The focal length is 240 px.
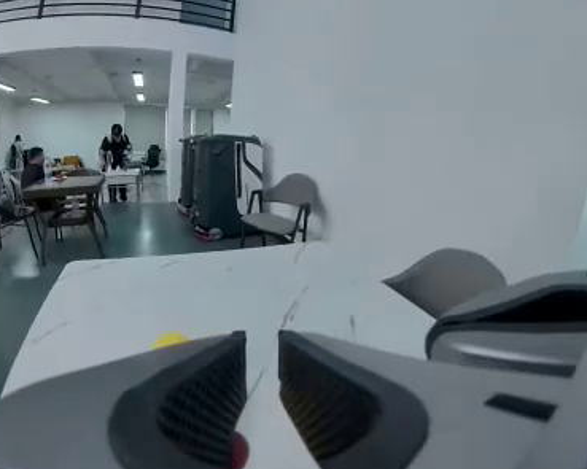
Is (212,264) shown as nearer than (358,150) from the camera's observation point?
Yes

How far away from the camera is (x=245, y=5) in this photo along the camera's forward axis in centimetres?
256.1

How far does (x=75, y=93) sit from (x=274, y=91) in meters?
4.725

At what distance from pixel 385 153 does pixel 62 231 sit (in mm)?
3266

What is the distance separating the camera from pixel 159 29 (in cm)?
238.0

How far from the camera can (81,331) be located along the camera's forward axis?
28.2 cm

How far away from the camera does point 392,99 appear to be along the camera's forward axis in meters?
1.309

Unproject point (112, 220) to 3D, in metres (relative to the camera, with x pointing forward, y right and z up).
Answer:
(2.544, -2.301, 0.148)

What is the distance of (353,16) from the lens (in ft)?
4.404

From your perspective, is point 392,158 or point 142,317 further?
point 392,158

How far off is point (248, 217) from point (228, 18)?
11.593ft

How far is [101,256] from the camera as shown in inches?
67.23

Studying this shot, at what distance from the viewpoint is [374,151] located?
1.488 meters

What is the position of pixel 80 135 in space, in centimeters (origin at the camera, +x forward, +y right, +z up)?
(404.4, -497.4, 227.7)

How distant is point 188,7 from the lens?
255.8 cm

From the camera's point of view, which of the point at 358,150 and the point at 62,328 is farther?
the point at 358,150

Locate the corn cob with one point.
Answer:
(167, 344)

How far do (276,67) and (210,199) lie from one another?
159.4 cm
